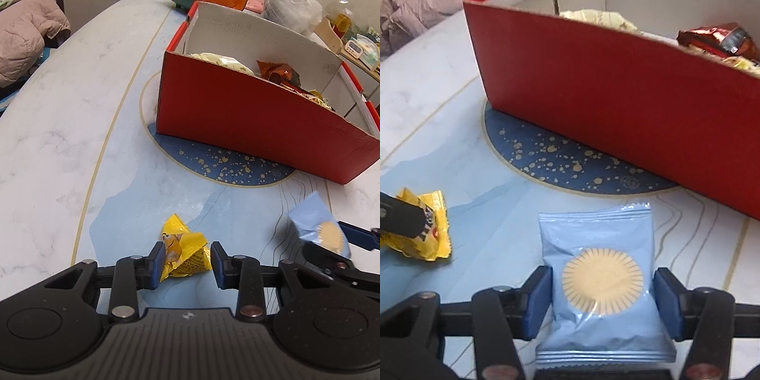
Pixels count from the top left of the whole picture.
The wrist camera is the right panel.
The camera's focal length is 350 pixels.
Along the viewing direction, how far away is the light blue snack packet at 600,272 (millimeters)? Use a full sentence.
From the lens, the light blue snack packet at 600,272 is about 138 millimeters away.
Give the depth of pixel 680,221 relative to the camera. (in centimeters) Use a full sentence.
The distance between the lens and pixel 680,221 is 21.4 centimeters.
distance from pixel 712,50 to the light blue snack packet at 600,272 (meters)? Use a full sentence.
The light blue snack packet at 600,272 lies at a distance from pixel 712,50 of about 0.205 meters.
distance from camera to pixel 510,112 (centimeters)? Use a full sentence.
The camera is separated from pixel 510,112 by 29.3 centimeters.
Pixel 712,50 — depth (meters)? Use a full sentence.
Pixel 712,50 is at a depth of 0.243 meters.
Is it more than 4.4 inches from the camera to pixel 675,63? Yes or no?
Yes
